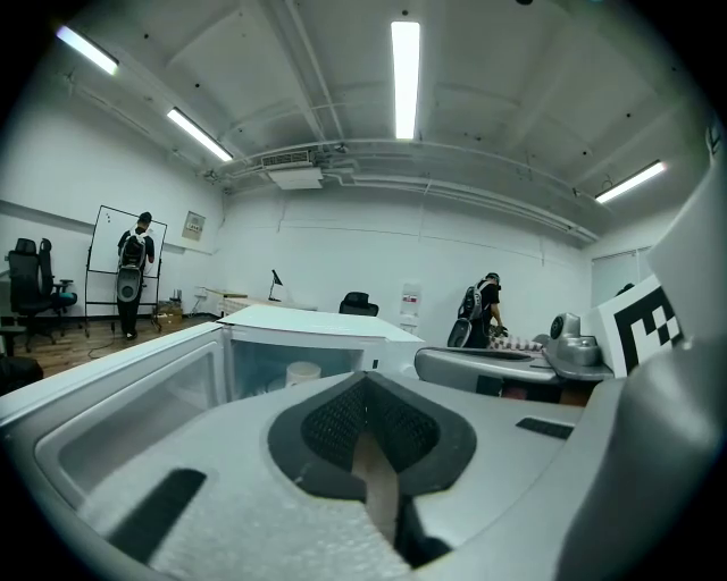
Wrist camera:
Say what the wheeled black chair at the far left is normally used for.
It is normally used for sitting on, such as at a desk.
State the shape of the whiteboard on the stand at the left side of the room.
rectangular
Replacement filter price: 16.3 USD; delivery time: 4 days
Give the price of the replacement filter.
16.3 USD
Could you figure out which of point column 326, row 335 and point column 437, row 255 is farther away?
point column 437, row 255
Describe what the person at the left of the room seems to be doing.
standing at the whiteboard
